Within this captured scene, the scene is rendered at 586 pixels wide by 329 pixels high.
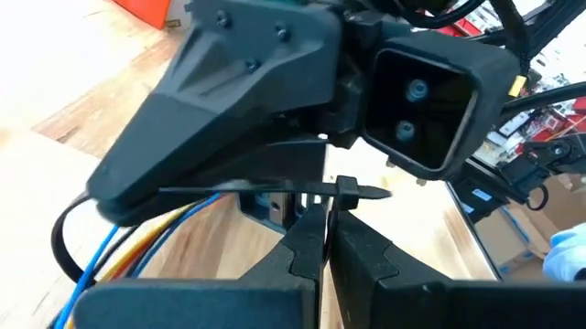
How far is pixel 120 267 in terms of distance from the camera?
14.8 cm

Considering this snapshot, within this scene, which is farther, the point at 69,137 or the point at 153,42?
the point at 153,42

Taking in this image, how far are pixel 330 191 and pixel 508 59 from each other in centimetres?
8.0

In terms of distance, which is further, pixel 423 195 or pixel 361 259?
pixel 423 195

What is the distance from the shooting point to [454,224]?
0.39 m

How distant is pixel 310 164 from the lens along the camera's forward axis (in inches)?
5.05

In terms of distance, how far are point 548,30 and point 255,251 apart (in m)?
0.51

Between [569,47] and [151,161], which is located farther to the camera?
[569,47]

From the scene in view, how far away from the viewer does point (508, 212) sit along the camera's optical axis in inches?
103.86

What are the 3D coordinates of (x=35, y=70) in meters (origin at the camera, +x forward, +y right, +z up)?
(0.209, -0.185, 0.069)

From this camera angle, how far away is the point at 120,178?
7.5 cm

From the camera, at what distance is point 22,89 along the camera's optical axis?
0.633 ft

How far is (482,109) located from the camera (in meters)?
0.10

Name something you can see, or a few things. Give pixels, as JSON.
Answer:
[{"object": "black ziptie", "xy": [274, 190]}]

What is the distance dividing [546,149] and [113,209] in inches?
28.39

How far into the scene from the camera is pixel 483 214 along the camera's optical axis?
61.3 centimetres

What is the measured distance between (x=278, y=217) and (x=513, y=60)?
0.430 ft

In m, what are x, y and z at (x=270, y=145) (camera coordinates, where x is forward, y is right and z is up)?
(0.113, -0.009, 0.008)
